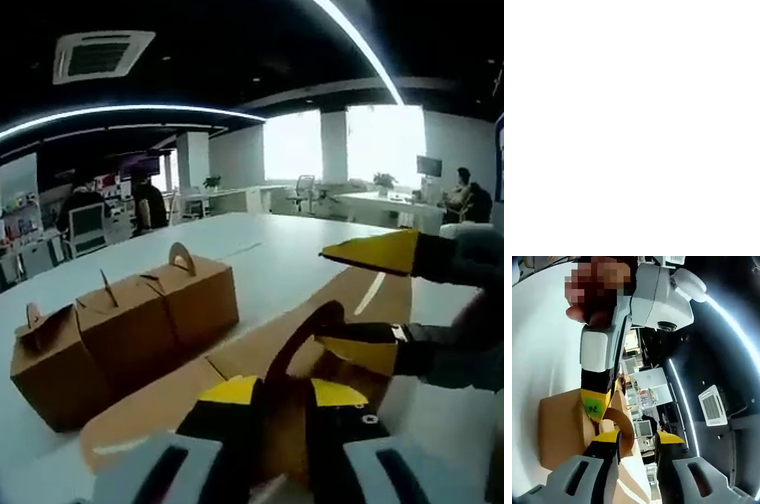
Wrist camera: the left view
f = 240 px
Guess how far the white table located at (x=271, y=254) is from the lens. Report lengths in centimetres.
~59.0cm
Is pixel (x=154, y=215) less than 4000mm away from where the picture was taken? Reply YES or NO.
YES
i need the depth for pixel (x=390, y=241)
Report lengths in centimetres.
~9.8cm
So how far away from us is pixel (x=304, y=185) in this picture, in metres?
~4.371m
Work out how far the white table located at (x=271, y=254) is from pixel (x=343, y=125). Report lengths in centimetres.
~437.6cm
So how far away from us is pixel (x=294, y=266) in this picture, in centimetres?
~50.3cm
